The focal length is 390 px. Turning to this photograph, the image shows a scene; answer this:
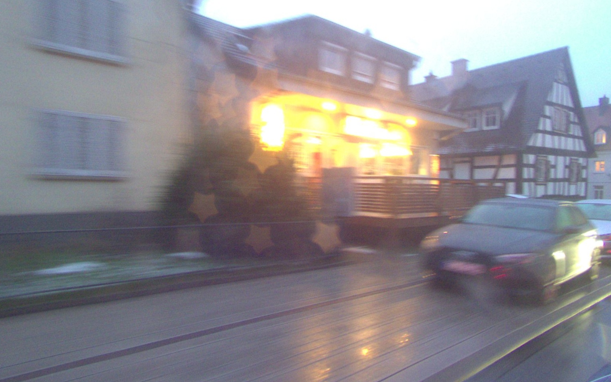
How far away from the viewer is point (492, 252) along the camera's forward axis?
5.65 m

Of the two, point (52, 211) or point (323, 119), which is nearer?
point (52, 211)

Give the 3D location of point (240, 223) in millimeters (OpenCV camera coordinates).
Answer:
(-1117, 526, 6614)

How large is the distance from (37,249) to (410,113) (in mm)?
11161

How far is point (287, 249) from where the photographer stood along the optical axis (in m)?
7.58

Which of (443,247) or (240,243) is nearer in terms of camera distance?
(443,247)

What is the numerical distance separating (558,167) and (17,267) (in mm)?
23265

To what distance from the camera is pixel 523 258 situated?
5547 millimetres

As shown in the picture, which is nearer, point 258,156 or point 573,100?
point 258,156

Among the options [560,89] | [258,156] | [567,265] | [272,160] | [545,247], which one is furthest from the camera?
[560,89]

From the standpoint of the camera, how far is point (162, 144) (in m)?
8.92

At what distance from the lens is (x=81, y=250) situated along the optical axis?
651 cm

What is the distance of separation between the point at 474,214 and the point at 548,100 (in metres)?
14.9

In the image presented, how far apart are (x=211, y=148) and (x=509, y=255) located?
528cm

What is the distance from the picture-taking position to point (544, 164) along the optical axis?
20402 mm

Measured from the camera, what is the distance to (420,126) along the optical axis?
1562cm

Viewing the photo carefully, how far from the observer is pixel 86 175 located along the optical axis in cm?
780

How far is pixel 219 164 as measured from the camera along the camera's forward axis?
7.53 m

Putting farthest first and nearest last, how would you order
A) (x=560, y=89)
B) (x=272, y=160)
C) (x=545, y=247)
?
(x=560, y=89)
(x=272, y=160)
(x=545, y=247)

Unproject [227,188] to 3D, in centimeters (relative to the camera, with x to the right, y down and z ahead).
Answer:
(-143, -4, 705)

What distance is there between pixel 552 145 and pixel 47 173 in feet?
71.7

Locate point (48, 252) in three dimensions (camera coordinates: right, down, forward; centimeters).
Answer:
(-460, 105, 672)

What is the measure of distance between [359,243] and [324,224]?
2561mm
